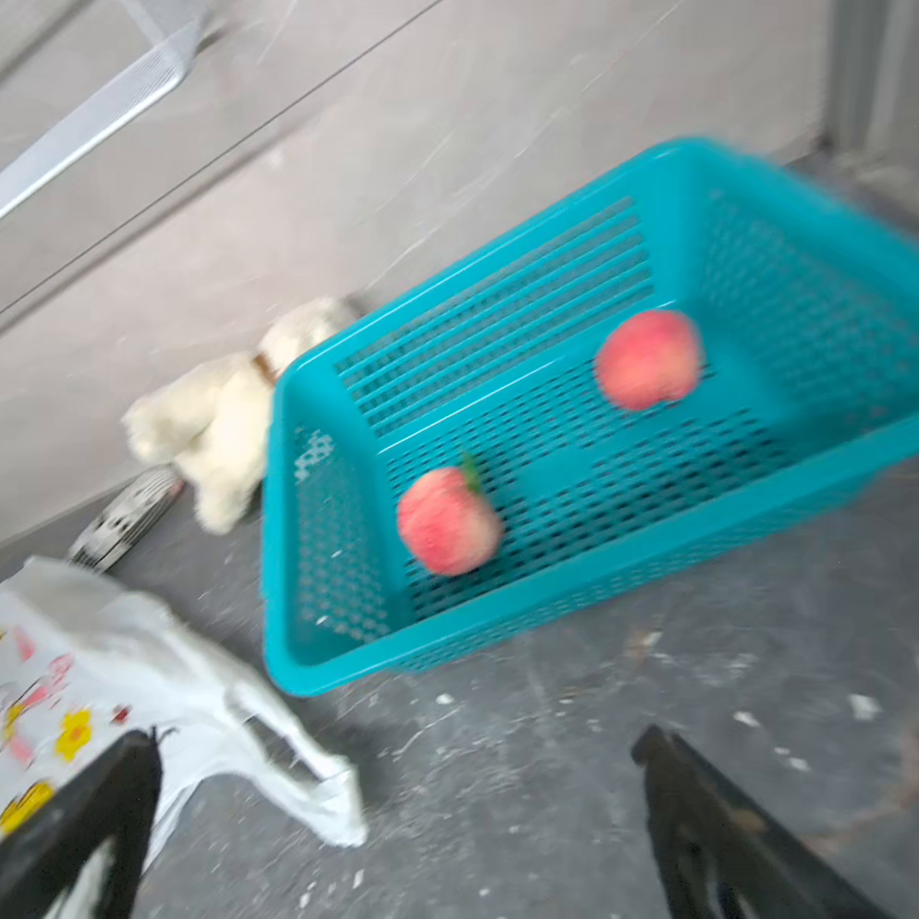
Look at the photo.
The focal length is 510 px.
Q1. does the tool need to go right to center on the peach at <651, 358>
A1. yes

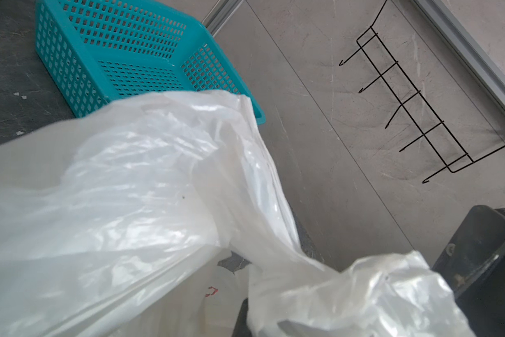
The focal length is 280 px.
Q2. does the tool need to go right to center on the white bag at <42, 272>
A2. no

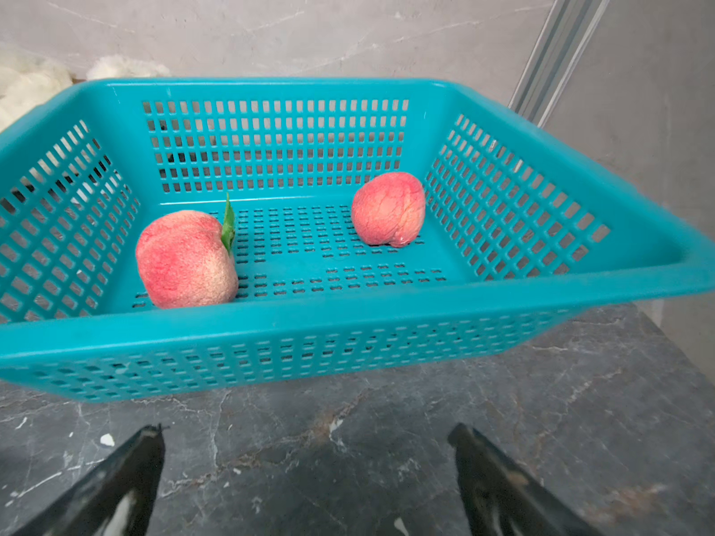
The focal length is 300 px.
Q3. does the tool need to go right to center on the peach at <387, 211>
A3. yes

